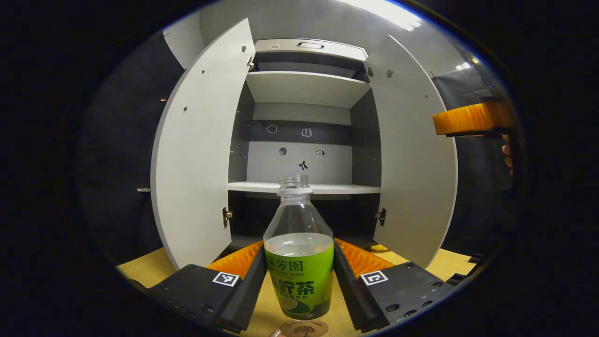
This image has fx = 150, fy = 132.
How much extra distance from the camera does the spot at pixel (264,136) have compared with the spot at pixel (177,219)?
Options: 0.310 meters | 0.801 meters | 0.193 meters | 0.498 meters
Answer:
0.498 meters
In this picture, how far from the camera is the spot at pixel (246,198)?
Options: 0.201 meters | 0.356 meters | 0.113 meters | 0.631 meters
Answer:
0.631 meters
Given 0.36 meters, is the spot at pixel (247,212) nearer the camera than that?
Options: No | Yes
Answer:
No
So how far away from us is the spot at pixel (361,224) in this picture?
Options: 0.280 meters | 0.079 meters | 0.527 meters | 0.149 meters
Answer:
0.527 meters
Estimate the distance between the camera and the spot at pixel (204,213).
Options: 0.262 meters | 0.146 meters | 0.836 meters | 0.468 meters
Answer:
0.262 meters
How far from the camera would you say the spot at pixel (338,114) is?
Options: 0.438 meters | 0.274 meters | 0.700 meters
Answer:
0.700 meters
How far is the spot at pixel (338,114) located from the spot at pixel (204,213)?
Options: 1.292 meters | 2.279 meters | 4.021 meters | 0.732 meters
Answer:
0.732 meters
